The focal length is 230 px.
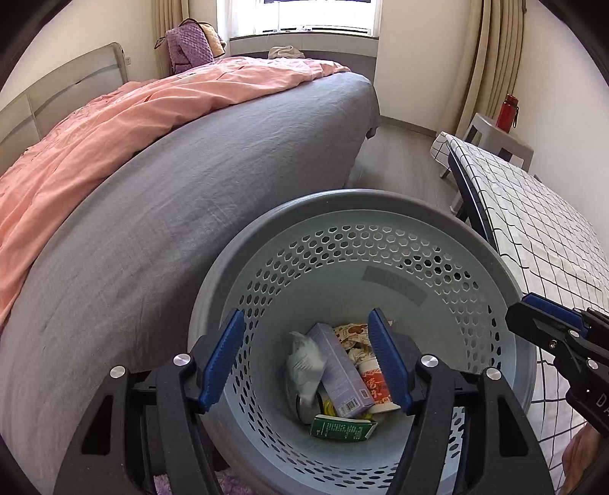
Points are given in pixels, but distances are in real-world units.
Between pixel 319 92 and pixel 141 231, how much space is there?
49.7cm

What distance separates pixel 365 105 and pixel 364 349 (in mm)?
785

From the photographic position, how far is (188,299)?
6.66 inches

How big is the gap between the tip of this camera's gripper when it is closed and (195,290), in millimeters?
101

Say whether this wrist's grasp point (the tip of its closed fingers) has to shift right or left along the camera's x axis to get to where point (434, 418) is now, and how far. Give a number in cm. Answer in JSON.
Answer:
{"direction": "right", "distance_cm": 3.6}

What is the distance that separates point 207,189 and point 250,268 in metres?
0.094

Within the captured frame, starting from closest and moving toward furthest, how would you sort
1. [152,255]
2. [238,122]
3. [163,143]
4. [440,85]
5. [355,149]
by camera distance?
[152,255] → [163,143] → [238,122] → [355,149] → [440,85]

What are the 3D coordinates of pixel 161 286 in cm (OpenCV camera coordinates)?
(-10.9, 2.0, 15.2)

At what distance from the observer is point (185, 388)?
0.204ft

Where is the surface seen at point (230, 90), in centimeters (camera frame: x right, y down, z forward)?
(-13.4, -30.1, 32.2)

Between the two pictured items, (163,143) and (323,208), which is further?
(163,143)

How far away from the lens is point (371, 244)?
9.90 inches

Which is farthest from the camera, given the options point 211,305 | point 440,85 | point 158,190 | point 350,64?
point 350,64

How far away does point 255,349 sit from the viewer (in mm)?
214

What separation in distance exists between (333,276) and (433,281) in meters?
0.120

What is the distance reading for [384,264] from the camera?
267 mm

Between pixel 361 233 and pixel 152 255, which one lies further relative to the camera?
pixel 361 233

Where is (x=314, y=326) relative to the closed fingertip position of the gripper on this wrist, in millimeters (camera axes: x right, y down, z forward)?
(15, 68, 222)

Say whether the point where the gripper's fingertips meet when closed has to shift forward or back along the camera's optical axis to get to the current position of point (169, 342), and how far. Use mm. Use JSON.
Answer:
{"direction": "forward", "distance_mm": 23}

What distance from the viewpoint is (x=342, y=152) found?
1.740ft

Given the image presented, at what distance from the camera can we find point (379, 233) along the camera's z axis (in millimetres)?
239

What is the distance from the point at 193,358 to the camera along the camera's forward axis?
0.075 meters

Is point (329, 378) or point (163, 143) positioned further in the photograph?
point (329, 378)

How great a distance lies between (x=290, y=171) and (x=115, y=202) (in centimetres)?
21.7

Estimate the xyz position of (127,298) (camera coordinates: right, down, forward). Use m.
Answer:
(-0.131, 0.028, 0.135)

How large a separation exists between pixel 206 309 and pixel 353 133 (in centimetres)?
65.0

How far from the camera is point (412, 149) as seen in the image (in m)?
1.388
